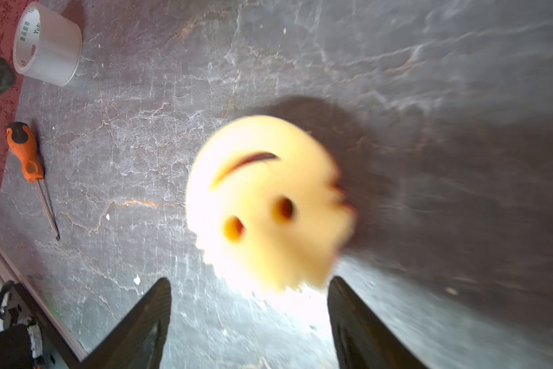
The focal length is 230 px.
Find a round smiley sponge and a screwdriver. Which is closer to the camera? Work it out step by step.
Round smiley sponge: pixel (270, 219), depth ≈ 13.2 cm
Screwdriver: pixel (21, 139), depth ≈ 34.3 cm
Comparison: 13.2 < 34.3
Answer: round smiley sponge
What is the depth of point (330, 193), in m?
0.119
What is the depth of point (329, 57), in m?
0.159
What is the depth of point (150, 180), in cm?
23.5
